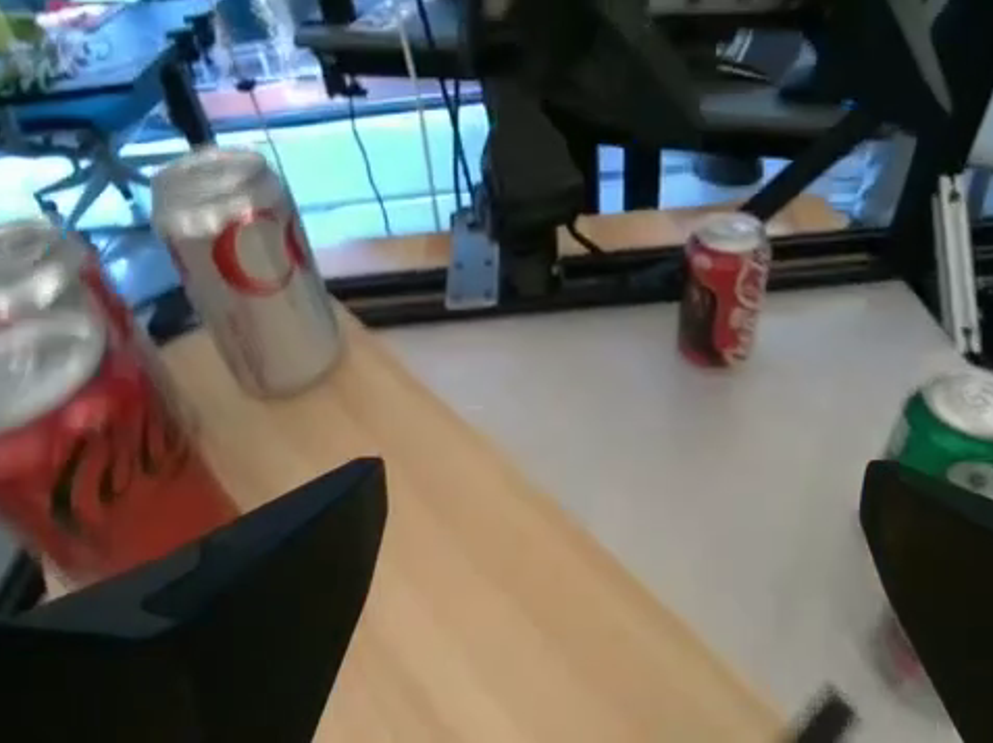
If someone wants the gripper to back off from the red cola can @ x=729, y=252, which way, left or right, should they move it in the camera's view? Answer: Left
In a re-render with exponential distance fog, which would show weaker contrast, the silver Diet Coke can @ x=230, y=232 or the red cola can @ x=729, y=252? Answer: The red cola can
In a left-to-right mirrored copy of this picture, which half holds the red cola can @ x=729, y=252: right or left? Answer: Left
